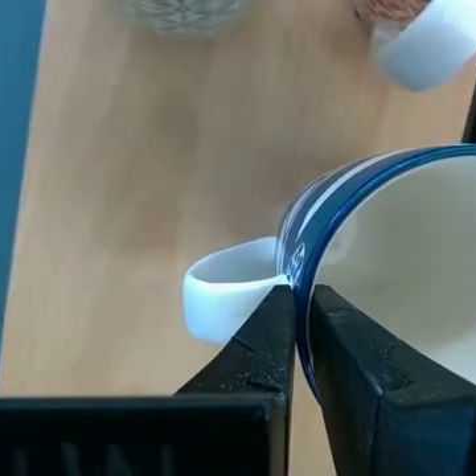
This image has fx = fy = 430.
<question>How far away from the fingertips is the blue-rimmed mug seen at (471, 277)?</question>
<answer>The fingertips are 5.9 cm from the blue-rimmed mug seen at (471, 277).</answer>
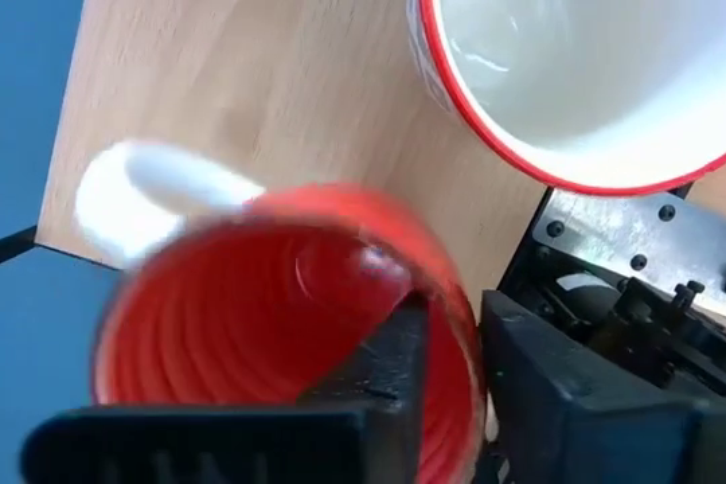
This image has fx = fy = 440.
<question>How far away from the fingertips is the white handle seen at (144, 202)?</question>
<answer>The fingertips are 15.2 cm from the white handle seen at (144, 202).</answer>
